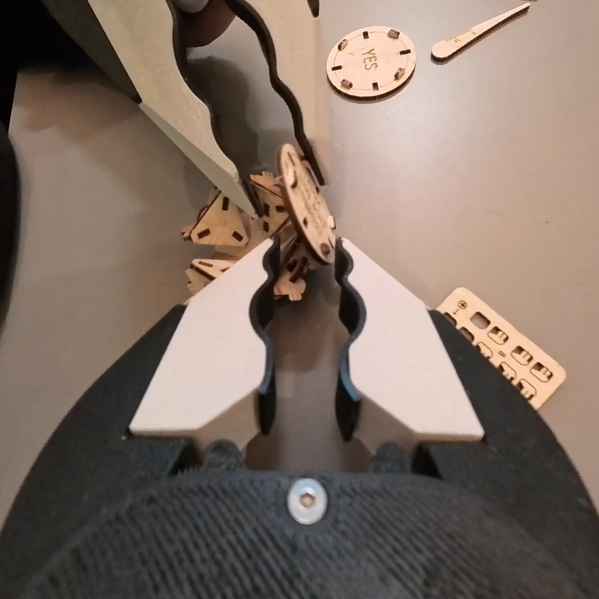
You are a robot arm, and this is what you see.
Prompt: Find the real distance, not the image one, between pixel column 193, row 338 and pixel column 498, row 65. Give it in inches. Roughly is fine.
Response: Best guess: 8in.

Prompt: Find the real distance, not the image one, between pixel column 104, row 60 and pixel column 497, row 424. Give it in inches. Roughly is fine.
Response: Best guess: 7in.

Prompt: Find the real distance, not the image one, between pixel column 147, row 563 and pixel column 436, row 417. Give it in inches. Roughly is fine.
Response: Best guess: 2in.

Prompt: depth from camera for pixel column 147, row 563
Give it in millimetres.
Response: 48mm or so.

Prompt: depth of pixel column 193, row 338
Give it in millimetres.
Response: 86mm or so.

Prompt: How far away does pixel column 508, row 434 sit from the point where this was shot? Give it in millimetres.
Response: About 64mm from the camera.

